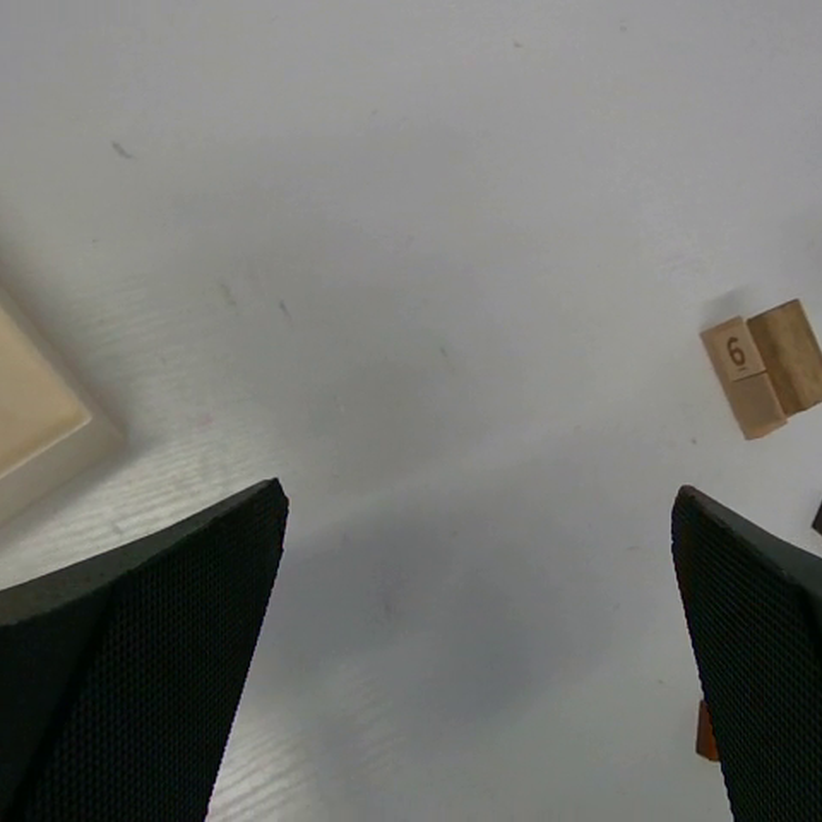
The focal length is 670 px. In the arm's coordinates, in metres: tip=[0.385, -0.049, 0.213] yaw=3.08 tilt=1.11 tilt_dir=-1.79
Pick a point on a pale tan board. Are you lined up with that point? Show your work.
Pale tan board: pixel (29, 428)
Spot straight below the gripper: (368, 525)
Gap right in the picture ≈ -0.153 m
Gap up in the picture ≈ 0.039 m
Picture right, in the arm's axes = (cos(yaw), sin(yaw)) = (cos(3.08), sin(3.08)) = (-0.998, 0.062)
Picture up, in the arm's axes = (-sin(yaw), cos(yaw)) = (-0.062, -0.998)
Move = gap right × picture right + gap up × picture up = -0.153 × (-0.998, 0.062) + 0.039 × (-0.062, -0.998) = (0.150, -0.048) m
New position = tip + move = (0.385, -0.049) + (0.150, -0.048) = (0.535, -0.097) m
Length of the move = √(0.150² + (-0.048)²) = 0.157 m
Lined up (within 0.02 m)? 0.157 ≥ 0.02, so no
